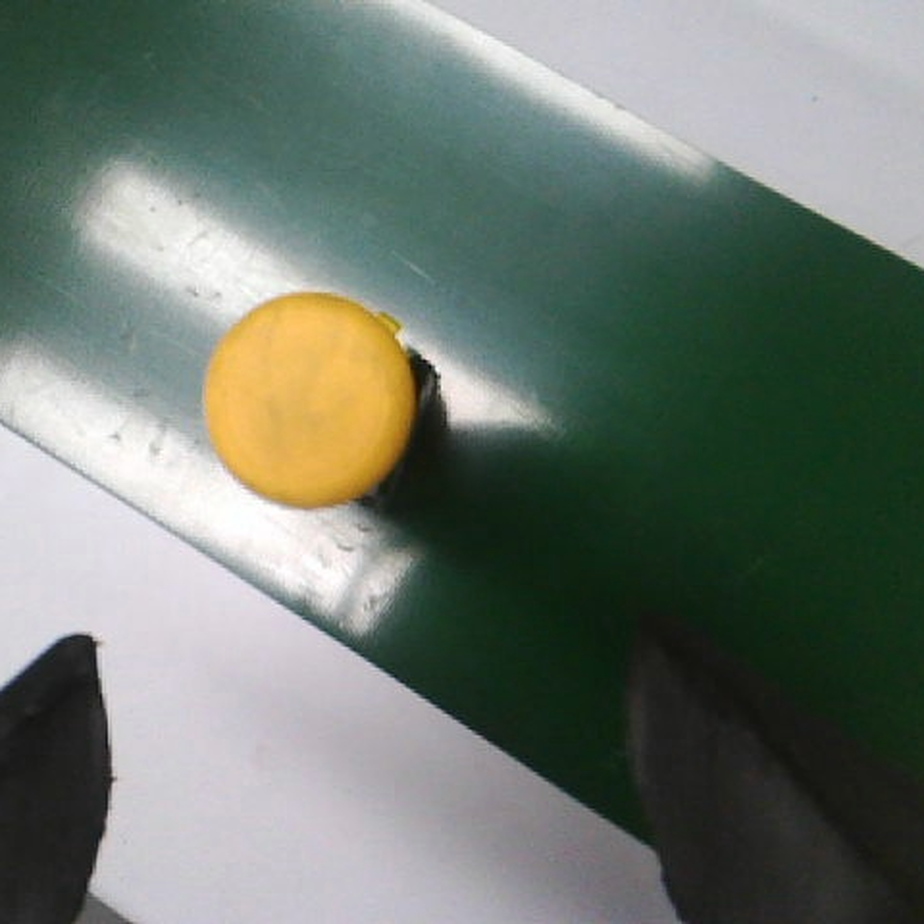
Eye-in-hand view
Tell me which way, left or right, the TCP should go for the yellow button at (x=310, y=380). left
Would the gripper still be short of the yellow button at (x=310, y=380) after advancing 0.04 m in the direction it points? yep
